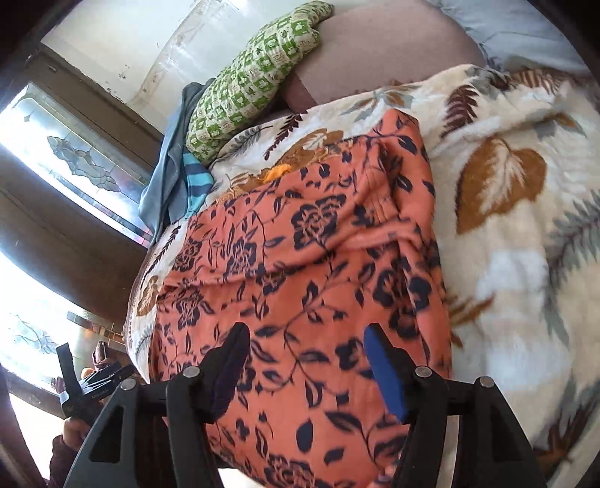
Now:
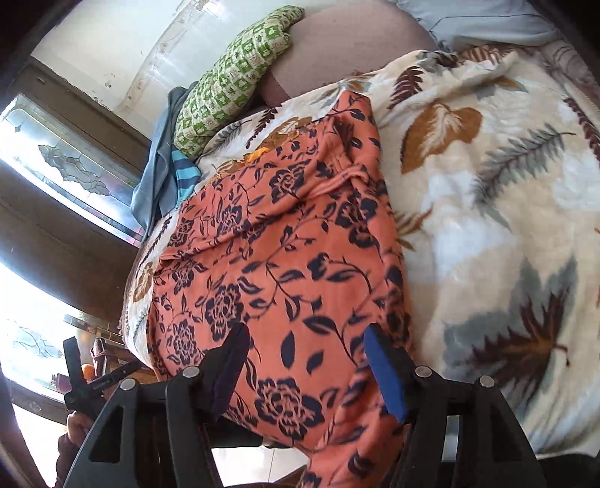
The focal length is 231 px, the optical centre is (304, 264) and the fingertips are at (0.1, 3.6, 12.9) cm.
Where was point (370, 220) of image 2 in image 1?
[421, 313]
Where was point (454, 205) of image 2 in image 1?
[521, 308]
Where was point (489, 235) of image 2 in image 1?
[551, 360]
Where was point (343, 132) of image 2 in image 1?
[388, 166]
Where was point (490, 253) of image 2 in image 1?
[545, 383]
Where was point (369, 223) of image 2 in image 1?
[420, 315]
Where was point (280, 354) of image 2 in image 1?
[296, 437]
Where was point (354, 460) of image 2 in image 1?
out of view
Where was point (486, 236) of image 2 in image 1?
[547, 362]
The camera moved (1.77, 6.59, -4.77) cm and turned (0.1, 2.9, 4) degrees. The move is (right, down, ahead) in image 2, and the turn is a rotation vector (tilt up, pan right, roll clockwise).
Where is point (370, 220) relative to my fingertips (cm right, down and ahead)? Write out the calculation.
In image 1: (421, 313)
Lens distortion: noticeable, but triangulation still works here
Corrected for the turn = (421, 313) rotated by (-0.1, -2.9, -4) degrees = (410, 305)
Parallax in y = 305 - 220 = 85 px
Pixels from centre = 305 - 264 = 41 px
Depth = (focal length * move down - pixels from centre * move ahead) / parallax = (231 * 6.59 - 41 * (-4.77)) / 85 = (1522.29 - (-195.57)) / 85 = 1717.86 / 85 = 20.2 cm
Right of the camera ~ 6.0 cm
Down from the camera ~ -4.0 cm
From the fingertips = (right, down, depth) - fingertips = (6.0, -4.0, 20.2) - (0.1, 3.6, 12.9) = (5.9, -7.6, 7.3) cm
Would the fingertips close on that exact spot? no
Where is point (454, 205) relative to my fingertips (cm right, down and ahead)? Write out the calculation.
In image 1: (521, 308)
Lens distortion: too large to triangulate
Estimated depth ~ 15.1 cm
Right of the camera ~ 12.0 cm
Down from the camera ~ -4.7 cm
From the fingertips = (right, down, depth) - fingertips = (12.0, -4.7, 15.1) - (0.1, 3.6, 12.9) = (11.9, -8.3, 2.2) cm
Would the fingertips close on that exact spot? no
